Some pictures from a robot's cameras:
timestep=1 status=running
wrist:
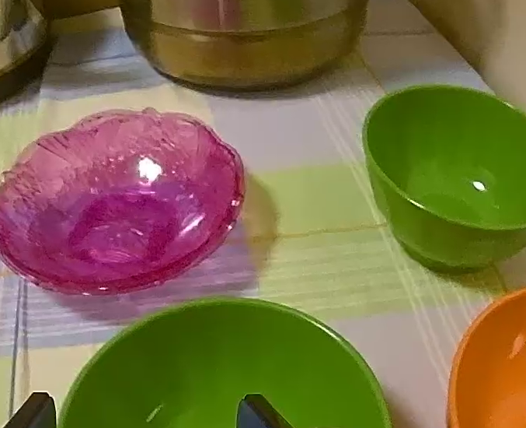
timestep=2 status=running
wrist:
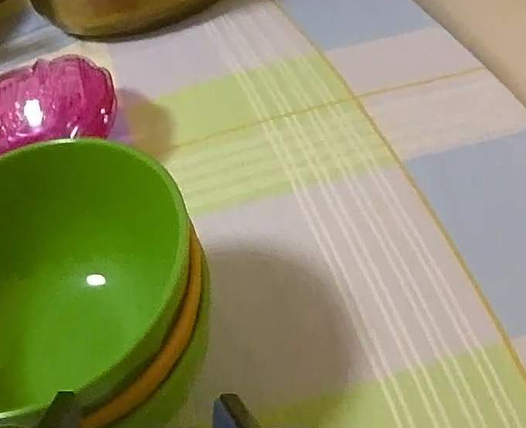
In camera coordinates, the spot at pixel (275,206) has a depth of 38.7 cm.
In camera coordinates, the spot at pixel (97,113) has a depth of 41.2 cm.
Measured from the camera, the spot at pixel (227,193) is 40.2 cm away.
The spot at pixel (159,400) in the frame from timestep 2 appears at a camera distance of 20.0 cm.
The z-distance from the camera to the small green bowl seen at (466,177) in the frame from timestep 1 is 44.0 cm.
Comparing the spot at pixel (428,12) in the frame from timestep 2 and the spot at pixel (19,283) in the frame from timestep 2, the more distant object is the spot at pixel (428,12) in the frame from timestep 2.
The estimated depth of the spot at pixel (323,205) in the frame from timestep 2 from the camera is 38.2 cm.
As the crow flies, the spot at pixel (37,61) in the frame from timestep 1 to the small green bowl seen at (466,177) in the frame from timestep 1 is 45.4 cm.
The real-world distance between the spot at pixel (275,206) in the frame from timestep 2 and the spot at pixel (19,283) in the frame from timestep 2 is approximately 18.3 cm.
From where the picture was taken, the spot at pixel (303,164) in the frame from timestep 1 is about 48.6 cm away.
